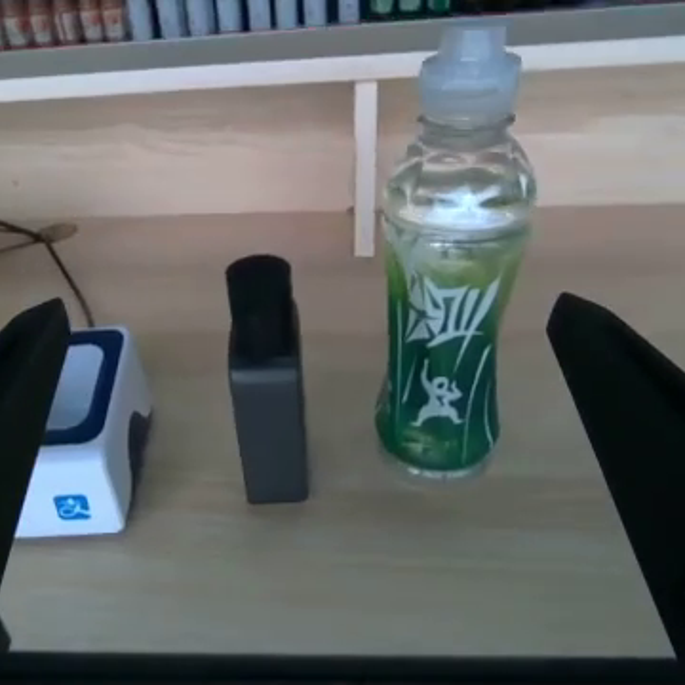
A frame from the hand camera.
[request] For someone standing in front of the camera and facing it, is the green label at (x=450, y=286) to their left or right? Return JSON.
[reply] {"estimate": "left"}
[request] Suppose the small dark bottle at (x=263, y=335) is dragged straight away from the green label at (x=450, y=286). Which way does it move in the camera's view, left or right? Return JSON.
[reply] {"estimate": "left"}
